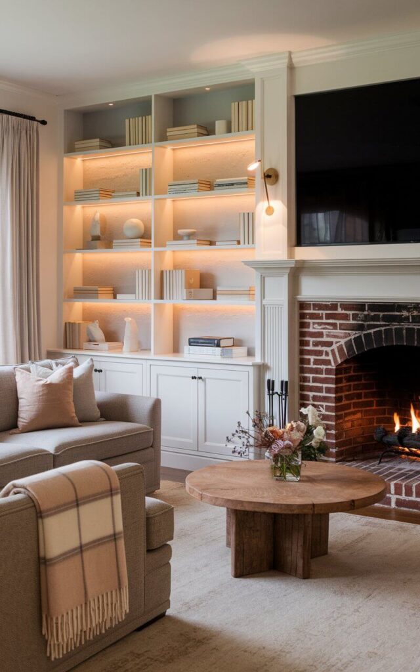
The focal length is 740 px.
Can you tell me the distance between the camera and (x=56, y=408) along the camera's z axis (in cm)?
448

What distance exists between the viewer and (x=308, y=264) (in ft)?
16.2

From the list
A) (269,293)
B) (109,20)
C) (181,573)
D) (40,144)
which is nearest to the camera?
(181,573)

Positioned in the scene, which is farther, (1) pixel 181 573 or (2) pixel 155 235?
(2) pixel 155 235

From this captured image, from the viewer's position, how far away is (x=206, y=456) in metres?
5.41

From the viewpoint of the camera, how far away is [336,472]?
3.76m

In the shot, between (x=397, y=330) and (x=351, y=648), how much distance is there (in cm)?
238

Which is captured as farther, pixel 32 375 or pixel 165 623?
pixel 32 375

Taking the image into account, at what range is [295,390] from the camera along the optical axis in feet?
16.8

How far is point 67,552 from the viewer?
238 centimetres

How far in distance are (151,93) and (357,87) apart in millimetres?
1710

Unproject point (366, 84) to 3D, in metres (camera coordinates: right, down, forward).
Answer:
(1.01, -1.63, 4.75)

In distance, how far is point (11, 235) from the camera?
576 centimetres

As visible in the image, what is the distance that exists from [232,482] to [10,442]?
1.40 meters

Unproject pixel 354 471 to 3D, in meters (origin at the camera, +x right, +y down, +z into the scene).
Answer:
(0.74, 0.70, 3.78)

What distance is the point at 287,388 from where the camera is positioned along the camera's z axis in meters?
5.01

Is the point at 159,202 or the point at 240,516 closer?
the point at 240,516

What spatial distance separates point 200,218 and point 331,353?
165 cm

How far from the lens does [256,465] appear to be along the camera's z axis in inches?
154

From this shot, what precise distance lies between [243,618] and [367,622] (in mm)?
499

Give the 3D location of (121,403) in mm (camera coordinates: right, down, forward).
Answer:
(-587, 447, 4891)

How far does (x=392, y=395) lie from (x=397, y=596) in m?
2.27

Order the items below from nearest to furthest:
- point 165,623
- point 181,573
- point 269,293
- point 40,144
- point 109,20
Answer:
point 165,623, point 181,573, point 109,20, point 269,293, point 40,144
